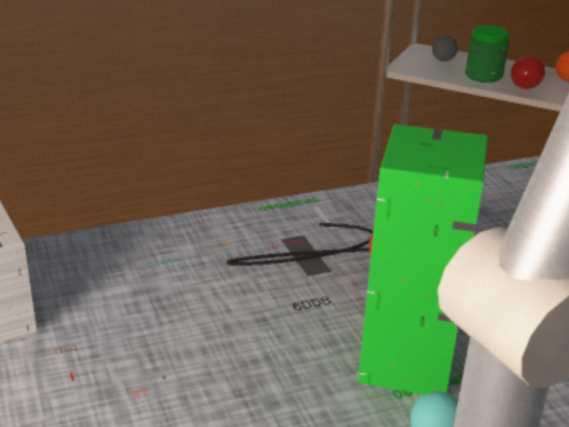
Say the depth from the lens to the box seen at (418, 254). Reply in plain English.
Roughly 63.4 cm.
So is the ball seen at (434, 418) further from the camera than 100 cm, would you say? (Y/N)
N
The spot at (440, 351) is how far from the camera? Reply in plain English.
I'd estimate 67.0 cm.
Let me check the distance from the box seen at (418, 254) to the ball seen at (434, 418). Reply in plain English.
Straight line: 11.5 cm.
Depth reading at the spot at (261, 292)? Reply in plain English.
80.6 cm or so.
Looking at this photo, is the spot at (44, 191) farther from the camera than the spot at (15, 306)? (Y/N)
Y
